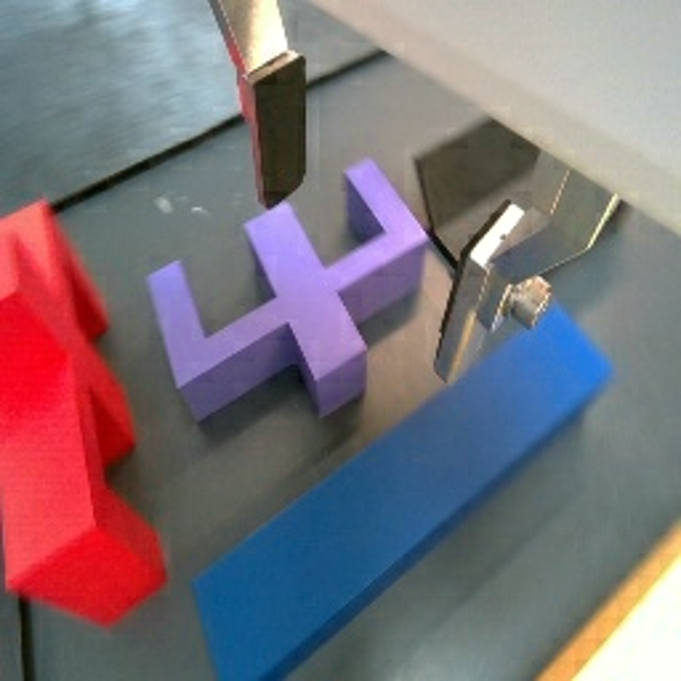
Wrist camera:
* **depth to the surface at x=464, y=416:** 19.0 centimetres
* **depth to the surface at x=139, y=413:** 24.2 centimetres
* **depth to the surface at x=134, y=349:** 26.2 centimetres
* **depth to the surface at x=35, y=589:** 14.7 centimetres
* **depth to the surface at x=211, y=583:** 16.4 centimetres
